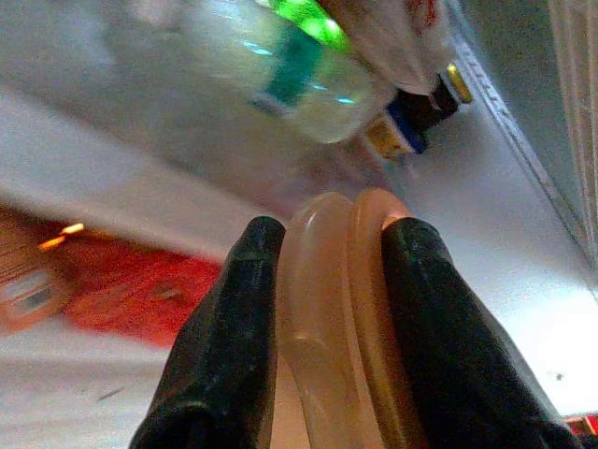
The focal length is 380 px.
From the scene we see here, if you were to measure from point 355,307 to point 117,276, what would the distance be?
0.758 feet

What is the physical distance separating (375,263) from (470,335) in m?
0.026

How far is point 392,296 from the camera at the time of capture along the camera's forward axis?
7.3cm

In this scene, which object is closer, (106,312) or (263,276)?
(263,276)

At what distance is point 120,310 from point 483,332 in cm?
25.5

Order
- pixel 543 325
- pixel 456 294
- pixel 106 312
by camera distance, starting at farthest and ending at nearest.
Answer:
pixel 543 325 > pixel 106 312 > pixel 456 294

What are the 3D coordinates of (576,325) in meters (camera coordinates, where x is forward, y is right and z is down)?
(0.383, 0.279, 0.104)

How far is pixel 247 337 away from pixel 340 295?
2.5 centimetres

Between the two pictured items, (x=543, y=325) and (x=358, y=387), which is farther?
(x=543, y=325)

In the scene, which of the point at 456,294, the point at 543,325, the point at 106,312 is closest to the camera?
the point at 456,294

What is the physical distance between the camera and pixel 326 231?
9.0 cm

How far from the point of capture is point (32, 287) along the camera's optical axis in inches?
8.39

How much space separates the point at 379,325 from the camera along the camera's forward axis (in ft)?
0.231

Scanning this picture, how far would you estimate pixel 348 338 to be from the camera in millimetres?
70

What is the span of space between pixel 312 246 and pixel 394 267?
0.75 inches

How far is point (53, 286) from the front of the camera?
0.740 feet

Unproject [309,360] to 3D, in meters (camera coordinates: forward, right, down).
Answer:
(0.070, 0.001, 0.025)

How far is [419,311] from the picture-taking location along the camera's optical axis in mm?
64

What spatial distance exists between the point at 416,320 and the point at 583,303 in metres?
0.423

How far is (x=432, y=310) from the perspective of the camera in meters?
0.062

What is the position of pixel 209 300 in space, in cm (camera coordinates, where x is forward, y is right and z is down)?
(6.6, -1.6, 1.3)

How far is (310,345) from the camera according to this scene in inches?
2.77
